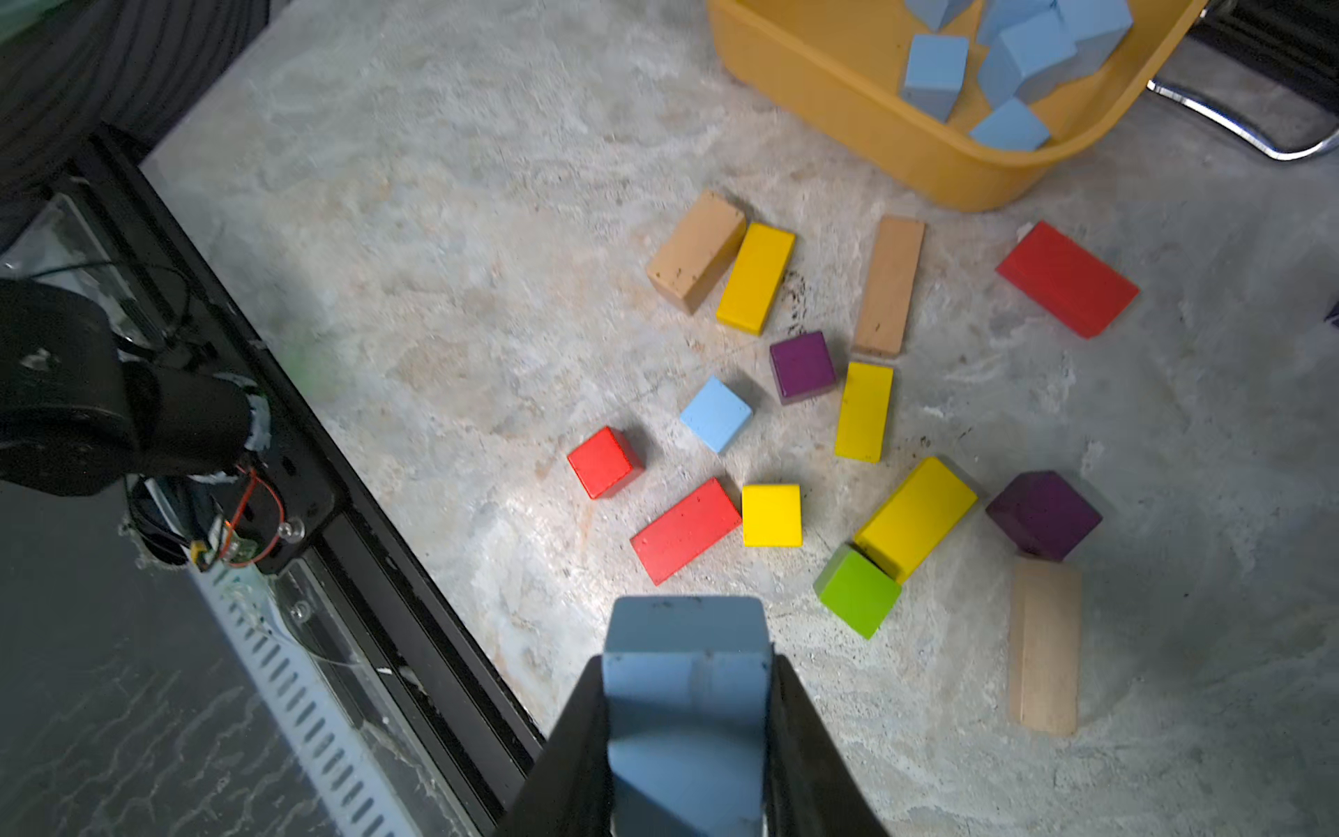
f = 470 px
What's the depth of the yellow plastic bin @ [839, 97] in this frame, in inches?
Around 10.0 in.
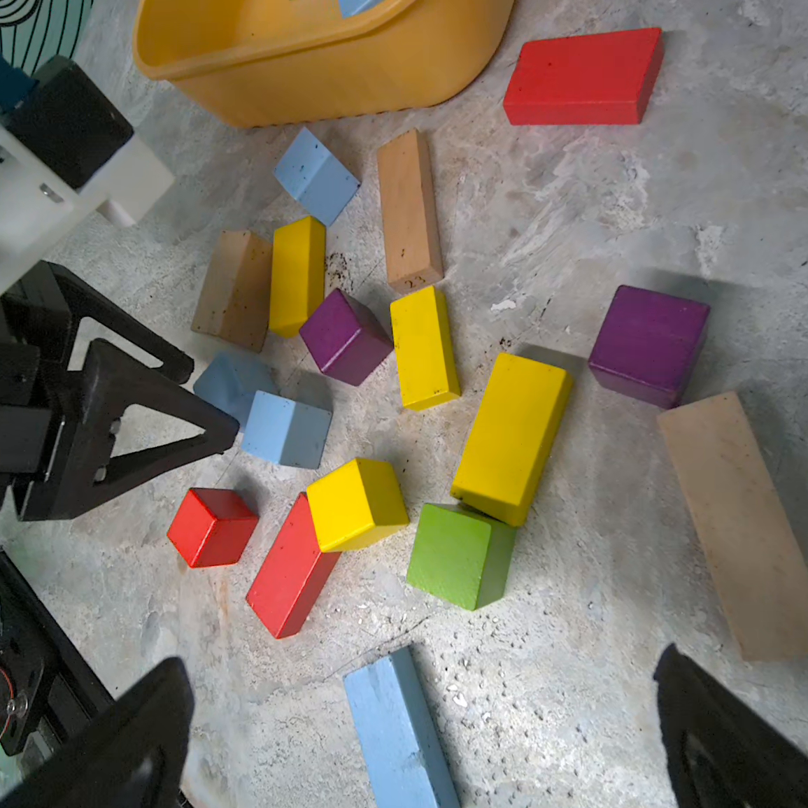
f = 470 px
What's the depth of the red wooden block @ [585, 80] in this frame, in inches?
Around 8.0 in.
